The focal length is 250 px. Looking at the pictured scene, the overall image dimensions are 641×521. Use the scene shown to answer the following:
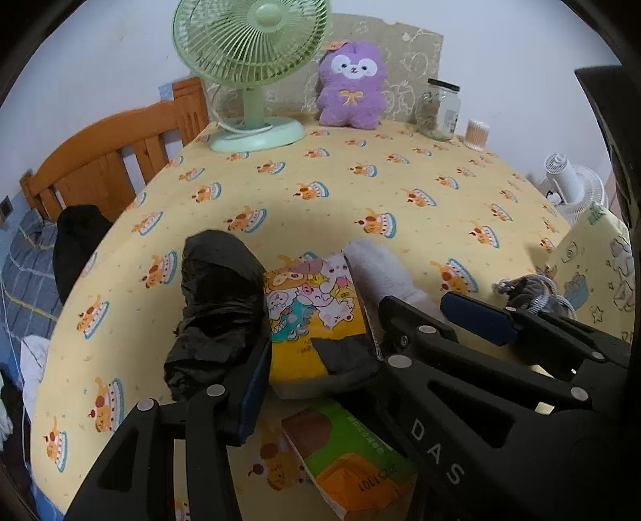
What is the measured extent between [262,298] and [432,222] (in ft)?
0.584

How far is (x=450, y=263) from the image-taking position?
0.606ft

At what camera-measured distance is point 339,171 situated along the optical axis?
0.283 m

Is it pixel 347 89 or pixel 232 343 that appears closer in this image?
pixel 232 343

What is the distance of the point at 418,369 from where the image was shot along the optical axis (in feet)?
0.200

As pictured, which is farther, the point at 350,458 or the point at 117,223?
the point at 117,223

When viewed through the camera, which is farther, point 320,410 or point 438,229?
point 438,229

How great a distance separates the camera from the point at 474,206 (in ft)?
0.824

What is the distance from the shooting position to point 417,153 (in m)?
0.355

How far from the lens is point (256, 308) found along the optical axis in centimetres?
12.9

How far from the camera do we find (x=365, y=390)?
0.318 ft

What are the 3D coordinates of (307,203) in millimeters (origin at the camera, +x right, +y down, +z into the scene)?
(-16, -74, 231)

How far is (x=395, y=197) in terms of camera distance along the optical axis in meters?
0.247

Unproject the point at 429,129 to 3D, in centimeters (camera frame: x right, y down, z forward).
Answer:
(23.1, -33.0, 43.0)

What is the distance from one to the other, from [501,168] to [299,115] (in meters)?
0.464

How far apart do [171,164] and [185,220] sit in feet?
0.653

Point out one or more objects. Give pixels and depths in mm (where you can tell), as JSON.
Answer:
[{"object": "yellow cartoon pack", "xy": [313, 317], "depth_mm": 111}, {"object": "yellow tablecloth", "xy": [361, 192], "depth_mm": 249}, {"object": "green fan", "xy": [250, 60]}, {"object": "crumpled black bag", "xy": [218, 305], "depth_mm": 120}]

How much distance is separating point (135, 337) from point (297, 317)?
121 millimetres
